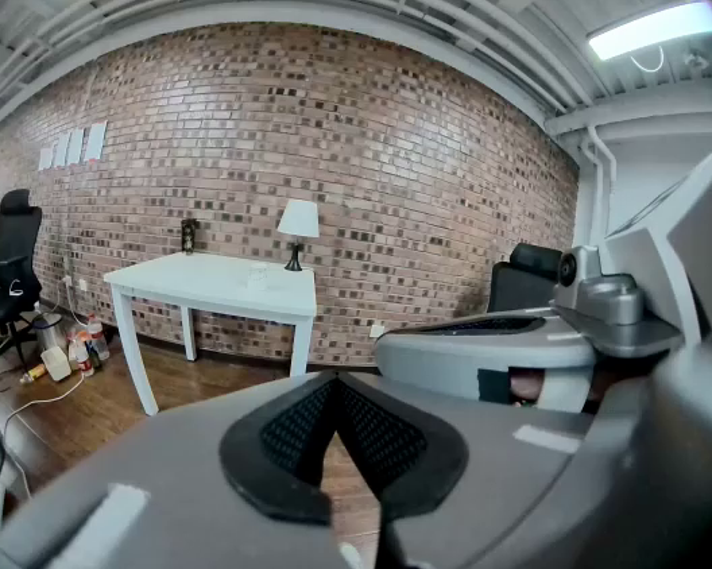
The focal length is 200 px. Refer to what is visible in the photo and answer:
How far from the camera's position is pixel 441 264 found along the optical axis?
138.7 centimetres

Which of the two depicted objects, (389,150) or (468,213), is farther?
(468,213)

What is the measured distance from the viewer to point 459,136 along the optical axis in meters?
1.175

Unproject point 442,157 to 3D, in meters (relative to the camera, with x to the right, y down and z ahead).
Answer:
(0.599, -0.842, 1.186)

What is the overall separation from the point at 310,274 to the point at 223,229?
1.937 ft

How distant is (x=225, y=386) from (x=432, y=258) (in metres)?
1.585

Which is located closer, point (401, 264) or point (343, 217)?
point (343, 217)

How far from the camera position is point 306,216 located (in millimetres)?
925

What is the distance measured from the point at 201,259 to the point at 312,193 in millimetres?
709

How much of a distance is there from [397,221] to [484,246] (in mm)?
773

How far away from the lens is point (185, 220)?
0.864 m

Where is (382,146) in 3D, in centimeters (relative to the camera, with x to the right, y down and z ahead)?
(17.4, -83.2, 108.5)

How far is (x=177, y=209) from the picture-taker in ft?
2.952

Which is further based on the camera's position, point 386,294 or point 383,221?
point 386,294

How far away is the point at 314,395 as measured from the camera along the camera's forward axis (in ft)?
0.286

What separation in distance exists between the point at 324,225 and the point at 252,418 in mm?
1154

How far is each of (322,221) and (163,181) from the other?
103.5 centimetres

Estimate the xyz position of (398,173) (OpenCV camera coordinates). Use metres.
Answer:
(0.272, -0.680, 1.151)

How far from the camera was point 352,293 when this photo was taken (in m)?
1.288

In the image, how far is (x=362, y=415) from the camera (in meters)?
0.084

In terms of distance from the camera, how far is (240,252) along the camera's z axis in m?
1.066
